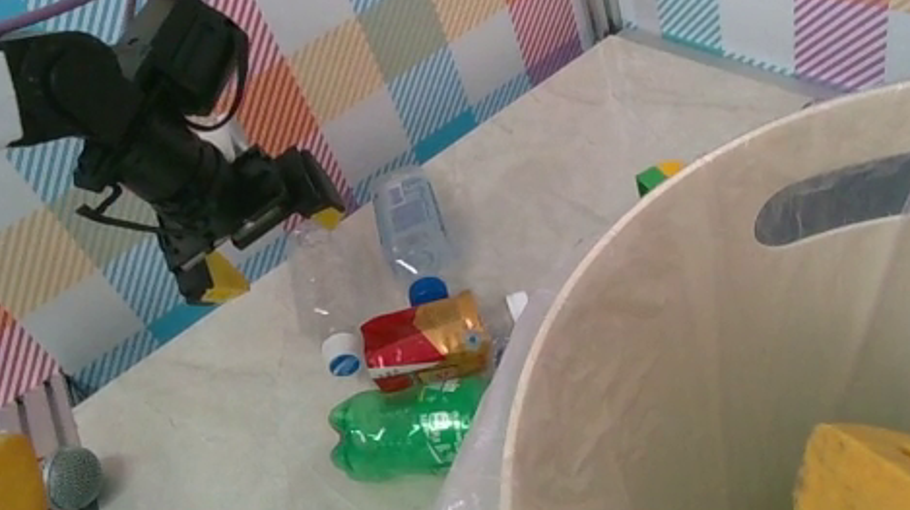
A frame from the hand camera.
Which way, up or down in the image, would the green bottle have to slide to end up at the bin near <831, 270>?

up

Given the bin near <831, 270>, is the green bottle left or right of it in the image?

left

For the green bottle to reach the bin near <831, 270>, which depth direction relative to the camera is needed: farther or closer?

closer

